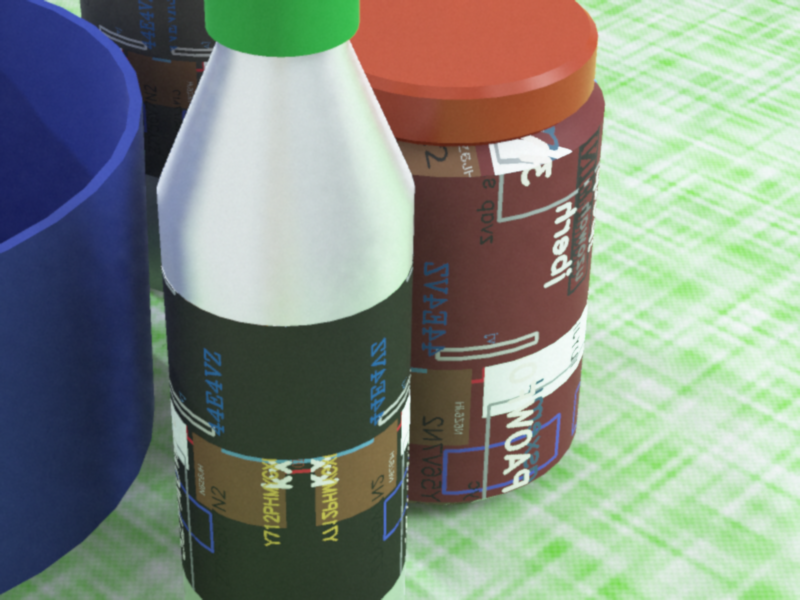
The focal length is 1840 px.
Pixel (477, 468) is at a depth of 46 cm.
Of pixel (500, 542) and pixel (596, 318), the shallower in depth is pixel (500, 542).
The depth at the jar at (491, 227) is 42 cm.
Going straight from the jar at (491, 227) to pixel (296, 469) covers 7 cm.
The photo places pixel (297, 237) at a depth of 36 cm.
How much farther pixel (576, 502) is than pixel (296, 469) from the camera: 9 cm.
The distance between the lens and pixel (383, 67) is 41 cm.
